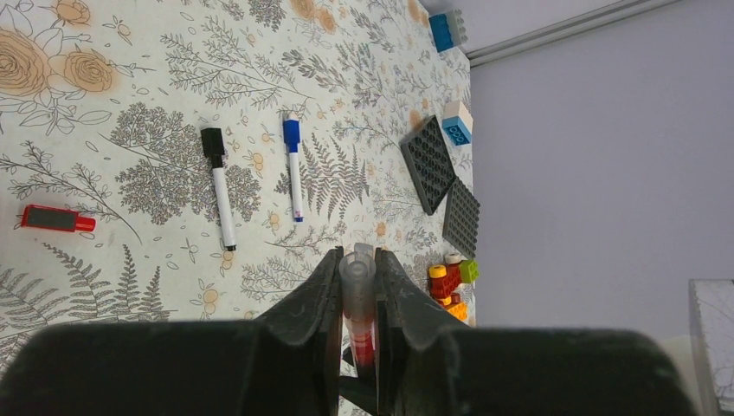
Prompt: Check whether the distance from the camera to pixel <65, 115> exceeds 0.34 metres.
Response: No

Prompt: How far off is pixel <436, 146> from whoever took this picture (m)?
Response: 0.644

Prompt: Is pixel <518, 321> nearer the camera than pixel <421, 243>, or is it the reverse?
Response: pixel <421, 243>

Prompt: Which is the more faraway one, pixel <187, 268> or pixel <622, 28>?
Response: pixel <622, 28>

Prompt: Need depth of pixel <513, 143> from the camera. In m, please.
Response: 0.803

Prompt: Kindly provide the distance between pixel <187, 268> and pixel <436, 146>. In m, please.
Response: 0.466

